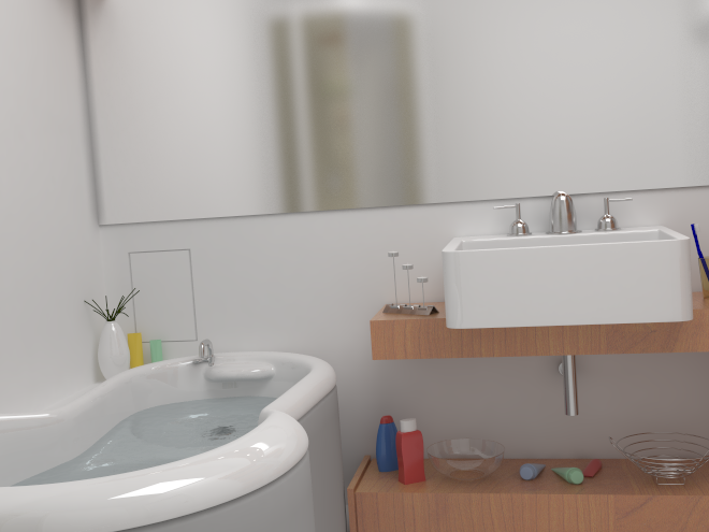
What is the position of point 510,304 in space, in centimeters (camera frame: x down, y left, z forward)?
(11, -43, 267)

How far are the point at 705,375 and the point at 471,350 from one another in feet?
2.66

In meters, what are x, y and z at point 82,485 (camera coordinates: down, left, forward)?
(0.38, 0.47, 1.64)

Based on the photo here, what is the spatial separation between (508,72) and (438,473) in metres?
1.32

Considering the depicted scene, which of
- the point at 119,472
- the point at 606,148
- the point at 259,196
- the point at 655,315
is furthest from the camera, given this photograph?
the point at 259,196

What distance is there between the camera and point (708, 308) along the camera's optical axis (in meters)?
2.76

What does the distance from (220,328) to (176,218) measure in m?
0.42

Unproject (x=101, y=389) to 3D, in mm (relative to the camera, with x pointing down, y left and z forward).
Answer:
(377, 770, 2858)

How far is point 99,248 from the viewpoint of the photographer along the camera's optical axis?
3.42 m

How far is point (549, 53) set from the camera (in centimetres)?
310

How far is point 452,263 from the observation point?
8.81ft

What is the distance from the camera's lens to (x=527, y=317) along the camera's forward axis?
2.66 m

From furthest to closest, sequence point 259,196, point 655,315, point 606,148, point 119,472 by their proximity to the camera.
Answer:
point 259,196, point 606,148, point 655,315, point 119,472

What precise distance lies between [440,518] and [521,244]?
89cm

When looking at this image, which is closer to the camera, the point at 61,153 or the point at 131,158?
the point at 61,153

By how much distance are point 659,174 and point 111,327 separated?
189 centimetres

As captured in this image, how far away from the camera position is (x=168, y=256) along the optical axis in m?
3.40

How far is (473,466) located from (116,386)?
1.14m

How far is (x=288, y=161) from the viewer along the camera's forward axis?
3281 mm

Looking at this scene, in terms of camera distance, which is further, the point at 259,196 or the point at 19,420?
the point at 259,196

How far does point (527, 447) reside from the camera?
3253 millimetres

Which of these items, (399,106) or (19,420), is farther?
(399,106)

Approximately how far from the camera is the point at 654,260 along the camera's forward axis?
8.51 feet
